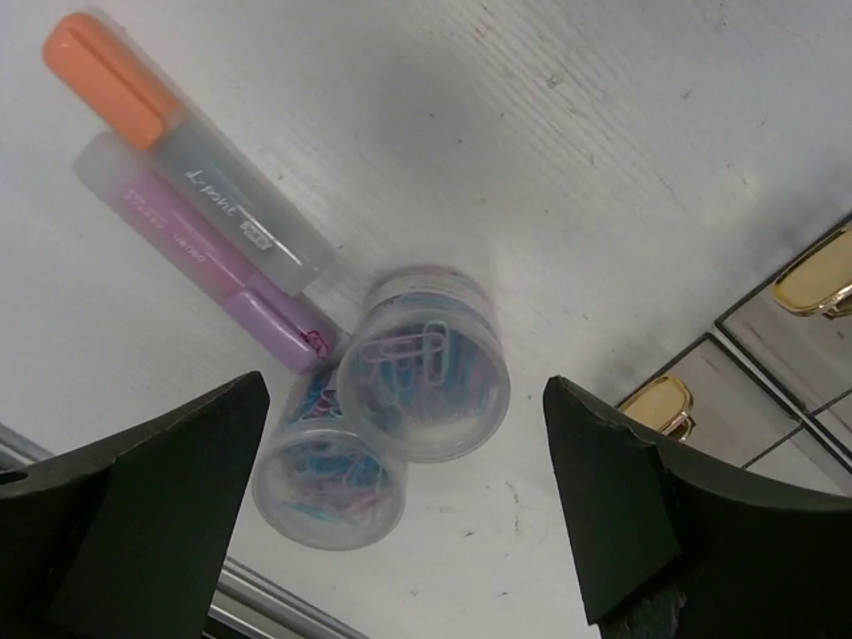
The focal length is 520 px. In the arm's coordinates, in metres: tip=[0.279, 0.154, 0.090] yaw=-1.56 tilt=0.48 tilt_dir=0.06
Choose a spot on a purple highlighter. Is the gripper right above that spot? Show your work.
Purple highlighter: at (200, 252)
Spot straight below the gripper: (409, 347)
Offset right in the image ≈ -0.083 m
Offset up in the image ≈ 0.022 m
Image right, in the arm's axes = (cos(yaw), sin(yaw)) = (cos(-1.56), sin(-1.56)) = (0.011, -1.000)
Image up, in the arm's axes = (-sin(yaw), cos(yaw)) = (1.000, 0.011)
Move = offset right × image right + offset up × image up = -0.083 × (0.011, -1.000) + 0.022 × (1.000, 0.011) = (0.021, 0.083) m
Goal = tip + move = (0.279, 0.154) + (0.021, 0.083) = (0.300, 0.237) m
Distance to move = √(0.021² + 0.083²) = 0.086 m
Lined up (within 0.02 m)? 0.086 ≥ 0.02, so no
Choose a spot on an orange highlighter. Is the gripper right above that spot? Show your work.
Orange highlighter: at (185, 147)
Spot straight below the gripper: (409, 347)
Offset right in the image ≈ -0.081 m
Offset up in the image ≈ 0.060 m
Image right, in the arm's axes = (cos(yaw), sin(yaw)) = (cos(-1.56), sin(-1.56)) = (0.011, -1.000)
Image up, in the arm's axes = (-sin(yaw), cos(yaw)) = (1.000, 0.011)
Move = offset right × image right + offset up × image up = -0.081 × (0.011, -1.000) + 0.060 × (1.000, 0.011) = (0.059, 0.082) m
Goal = tip + move = (0.279, 0.154) + (0.059, 0.082) = (0.338, 0.236) m
Distance to move = √(0.059² + 0.082²) = 0.101 m
Lined up (within 0.02 m)? 0.101 ≥ 0.02, so no
